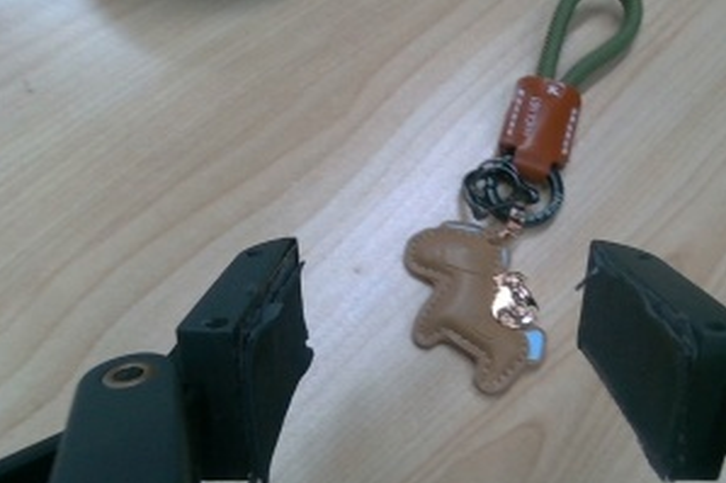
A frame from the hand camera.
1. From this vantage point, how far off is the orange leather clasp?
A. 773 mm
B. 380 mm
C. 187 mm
C.
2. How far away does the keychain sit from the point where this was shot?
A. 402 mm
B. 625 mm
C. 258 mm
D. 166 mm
D.
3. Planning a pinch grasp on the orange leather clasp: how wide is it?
23 mm
